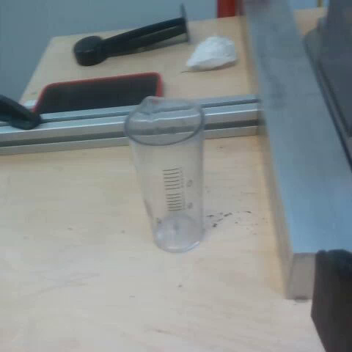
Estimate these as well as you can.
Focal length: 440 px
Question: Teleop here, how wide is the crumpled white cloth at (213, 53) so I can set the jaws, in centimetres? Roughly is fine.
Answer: approx. 4 centimetres

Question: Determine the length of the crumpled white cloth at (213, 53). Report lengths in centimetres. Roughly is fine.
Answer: approx. 5 centimetres

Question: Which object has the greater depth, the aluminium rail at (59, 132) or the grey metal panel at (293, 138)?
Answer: the aluminium rail

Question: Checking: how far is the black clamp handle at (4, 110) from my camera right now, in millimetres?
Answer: approx. 463 millimetres

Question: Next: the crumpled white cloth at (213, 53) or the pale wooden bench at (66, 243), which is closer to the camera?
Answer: the pale wooden bench

